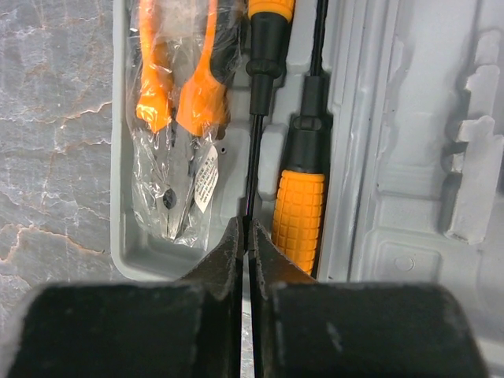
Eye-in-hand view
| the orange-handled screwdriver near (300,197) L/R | Right |
